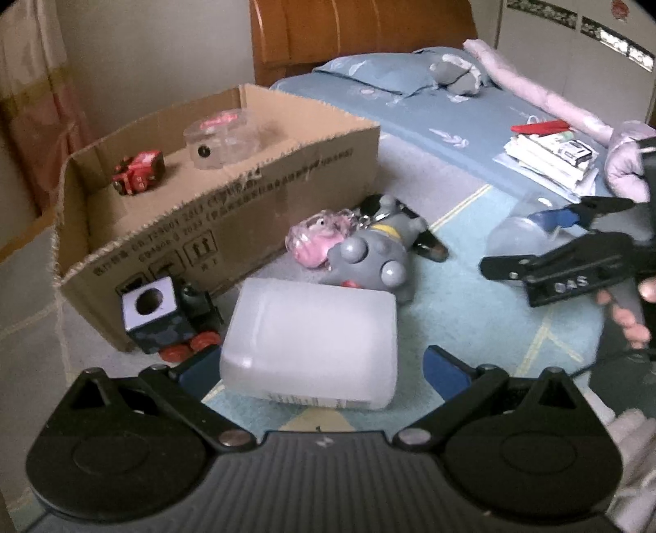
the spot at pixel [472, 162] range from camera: 574 mm
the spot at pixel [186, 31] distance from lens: 781 mm
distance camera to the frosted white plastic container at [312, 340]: 135 mm
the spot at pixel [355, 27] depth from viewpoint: 1020 mm
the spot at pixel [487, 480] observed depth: 41 mm
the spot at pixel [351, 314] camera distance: 147 mm
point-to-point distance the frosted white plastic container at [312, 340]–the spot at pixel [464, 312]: 121 mm
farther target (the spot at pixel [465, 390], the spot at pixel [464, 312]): The spot at pixel [464, 312]
